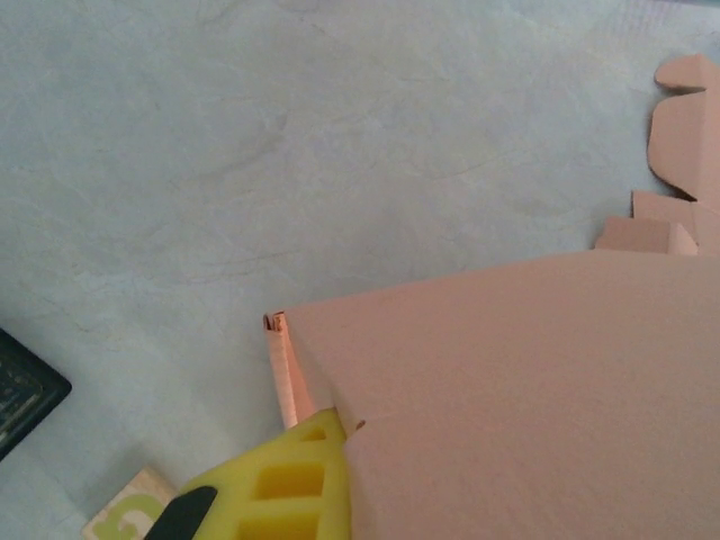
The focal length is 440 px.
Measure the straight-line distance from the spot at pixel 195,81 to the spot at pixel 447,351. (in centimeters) 20.7 cm
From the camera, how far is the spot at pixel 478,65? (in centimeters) 30.5 cm
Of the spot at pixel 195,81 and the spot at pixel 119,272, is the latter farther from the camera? no
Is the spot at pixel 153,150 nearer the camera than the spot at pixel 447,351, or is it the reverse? the spot at pixel 447,351
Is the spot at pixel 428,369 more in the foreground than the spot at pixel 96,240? yes
